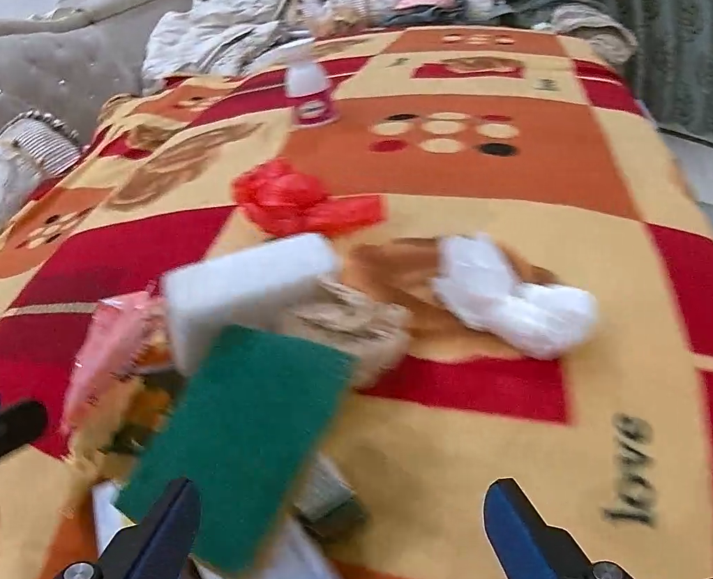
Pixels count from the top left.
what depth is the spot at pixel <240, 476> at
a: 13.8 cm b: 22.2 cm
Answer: a
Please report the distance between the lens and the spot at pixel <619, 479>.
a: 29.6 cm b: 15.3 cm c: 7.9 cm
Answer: b
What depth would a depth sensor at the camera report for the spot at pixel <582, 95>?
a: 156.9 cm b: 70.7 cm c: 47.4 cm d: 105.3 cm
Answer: c
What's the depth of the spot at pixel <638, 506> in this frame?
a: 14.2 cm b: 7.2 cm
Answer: a
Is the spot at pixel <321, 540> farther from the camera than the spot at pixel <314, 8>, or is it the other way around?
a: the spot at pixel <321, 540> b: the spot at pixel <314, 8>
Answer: b
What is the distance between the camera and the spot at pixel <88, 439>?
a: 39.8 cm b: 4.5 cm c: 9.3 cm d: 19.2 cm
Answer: d
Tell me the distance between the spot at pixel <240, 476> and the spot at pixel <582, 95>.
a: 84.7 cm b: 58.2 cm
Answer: b
